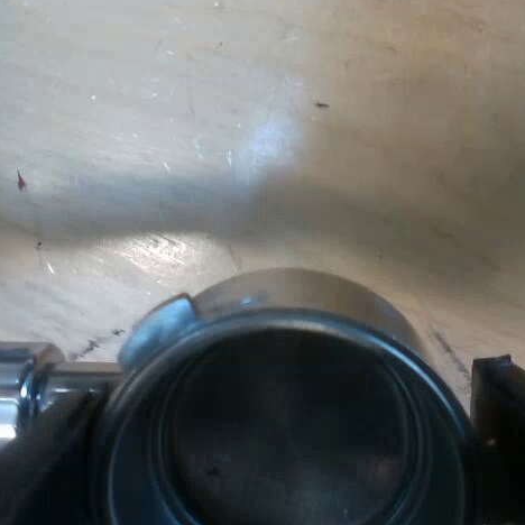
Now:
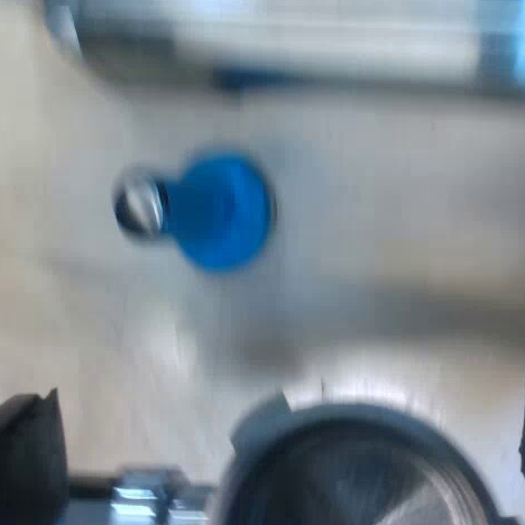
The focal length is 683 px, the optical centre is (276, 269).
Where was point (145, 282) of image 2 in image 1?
out of view
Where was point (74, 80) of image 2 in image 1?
out of view
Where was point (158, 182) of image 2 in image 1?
out of view
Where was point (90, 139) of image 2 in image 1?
out of view
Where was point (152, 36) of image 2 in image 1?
out of view
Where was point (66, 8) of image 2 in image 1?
out of view
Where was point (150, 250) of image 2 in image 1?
out of view
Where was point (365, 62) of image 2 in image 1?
out of view
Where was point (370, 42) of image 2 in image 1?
out of view
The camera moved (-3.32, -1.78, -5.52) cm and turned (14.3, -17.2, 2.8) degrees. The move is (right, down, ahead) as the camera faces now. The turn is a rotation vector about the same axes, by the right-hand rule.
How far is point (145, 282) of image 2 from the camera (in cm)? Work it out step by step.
In image 1: out of view, so can't triangulate
Depth: about 33.6 cm
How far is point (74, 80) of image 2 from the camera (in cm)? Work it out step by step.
In image 1: out of view, so can't triangulate
Depth: about 34.4 cm
